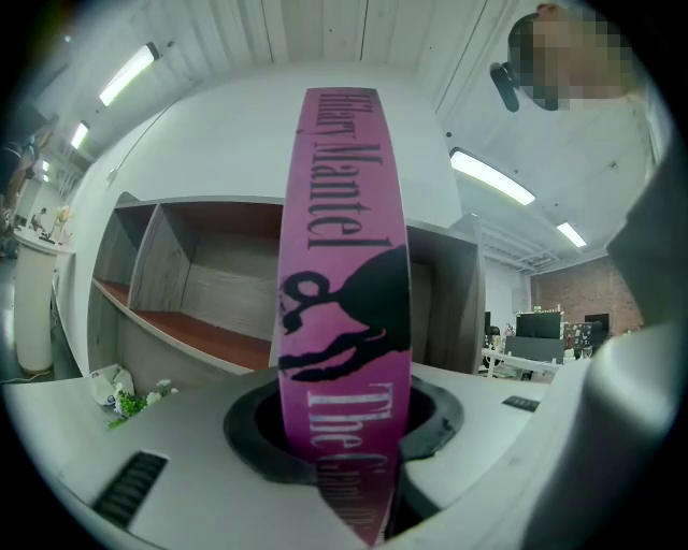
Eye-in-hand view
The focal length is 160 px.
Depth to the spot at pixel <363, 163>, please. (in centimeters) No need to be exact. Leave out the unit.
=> 7
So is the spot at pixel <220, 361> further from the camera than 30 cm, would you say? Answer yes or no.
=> no
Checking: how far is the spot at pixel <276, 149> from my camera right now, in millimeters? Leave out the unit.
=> 396
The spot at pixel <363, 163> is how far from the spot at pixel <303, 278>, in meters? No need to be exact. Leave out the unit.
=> 0.06
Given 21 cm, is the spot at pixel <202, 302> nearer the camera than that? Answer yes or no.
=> no
